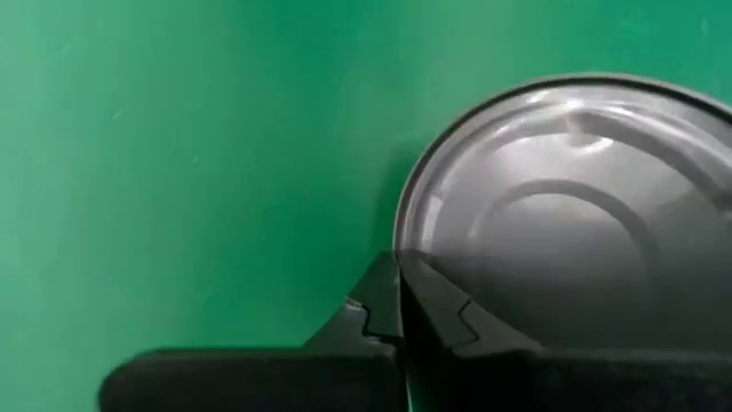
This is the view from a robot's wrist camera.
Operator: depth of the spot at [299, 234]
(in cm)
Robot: 12 cm
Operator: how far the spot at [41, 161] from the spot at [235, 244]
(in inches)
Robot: 3 in
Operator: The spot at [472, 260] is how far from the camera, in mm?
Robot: 122 mm
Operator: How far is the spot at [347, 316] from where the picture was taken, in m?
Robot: 0.07 m
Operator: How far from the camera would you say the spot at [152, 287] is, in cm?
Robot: 12 cm
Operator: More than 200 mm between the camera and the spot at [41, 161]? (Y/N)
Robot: N
